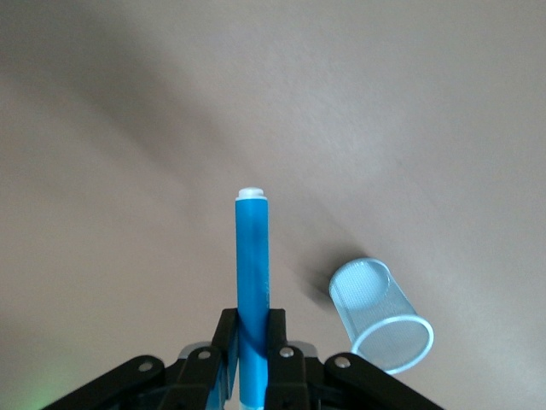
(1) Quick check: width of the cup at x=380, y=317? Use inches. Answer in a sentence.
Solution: The real-world width of the cup at x=380, y=317 is close to 3.0 in.
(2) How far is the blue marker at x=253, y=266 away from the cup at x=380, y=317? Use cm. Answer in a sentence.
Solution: The direct distance between the blue marker at x=253, y=266 and the cup at x=380, y=317 works out to 22.5 cm.
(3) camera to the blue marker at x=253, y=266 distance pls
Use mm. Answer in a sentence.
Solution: Relative to the camera, the blue marker at x=253, y=266 sits at a depth of 147 mm.
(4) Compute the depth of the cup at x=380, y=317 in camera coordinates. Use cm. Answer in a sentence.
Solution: From the lens, the cup at x=380, y=317 is about 32.4 cm away.
